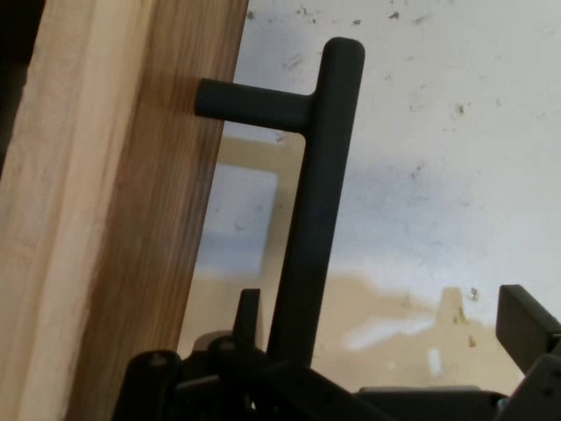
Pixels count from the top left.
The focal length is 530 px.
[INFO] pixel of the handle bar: 320,201
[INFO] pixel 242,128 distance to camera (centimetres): 25.7
